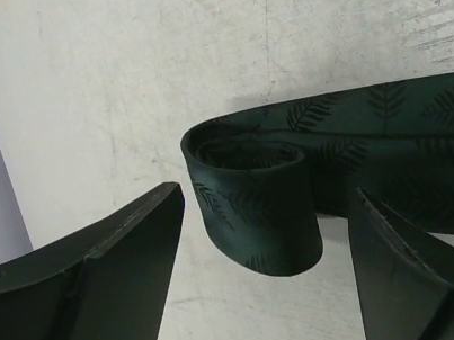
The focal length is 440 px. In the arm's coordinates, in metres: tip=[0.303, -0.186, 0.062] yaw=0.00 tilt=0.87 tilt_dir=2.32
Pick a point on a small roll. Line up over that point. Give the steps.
Small roll: at (258, 209)
Spot straight below the gripper: (280, 188)
Offset right in the picture ≈ -0.006 m
Offset up in the picture ≈ -0.008 m
Picture right, in the arm's axes = (cos(yaw), sin(yaw)) = (cos(0.00), sin(0.00)) = (1.000, 0.000)
Picture up, in the arm's axes = (-sin(yaw), cos(yaw)) = (0.000, 1.000)
Move = offset right × picture right + offset up × picture up = -0.006 × (1.000, 0.000) + (-0.008) × (0.000, 1.000) = (-0.006, -0.008) m
Goal = tip + move = (0.303, -0.186) + (-0.006, -0.008) = (0.297, -0.194) m
Distance to move = √((-0.006)² + (-0.008)²) = 0.010 m
Lined up to begin with (within 0.02 m)? 0.010 < 0.02, so yes
